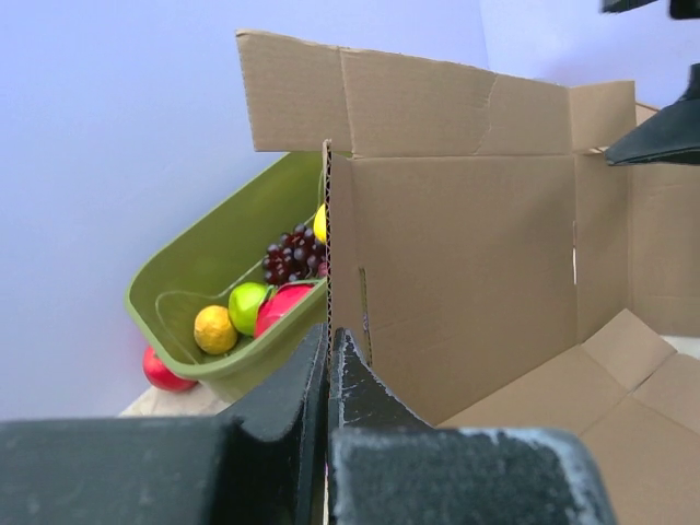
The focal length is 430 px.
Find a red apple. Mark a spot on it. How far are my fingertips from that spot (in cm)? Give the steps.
Where the fingertips would meet: pixel (333, 336), depth ≈ 14.8 cm
Red apple: pixel (159, 376), depth ≈ 54.9 cm
Forward = object depth - fingertip depth = 54.9 - 14.8 = 40.1 cm
Right of the fingertips ≈ -24.8 cm
Down from the fingertips ≈ 11.9 cm
Distance = √(forward² + right² + down²) = √(40.1² + (-24.8)² + 11.9²) = 48.6 cm
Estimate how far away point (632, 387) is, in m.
0.373
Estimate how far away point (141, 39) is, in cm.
48.4
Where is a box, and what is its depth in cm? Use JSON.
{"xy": [470, 188], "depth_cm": 28.3}
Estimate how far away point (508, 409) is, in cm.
32.4
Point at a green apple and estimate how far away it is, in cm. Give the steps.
Location: (246, 298)
Edge pixels: (236, 329), (252, 282)
Span in the image = √((252 - 236)² + (329 - 282)²) = 50 px
Real span ≈ 6.3 cm
Distance from the camera = focal length × real span / span in the image = 430 × 6.3 / 50 = 54.2 cm
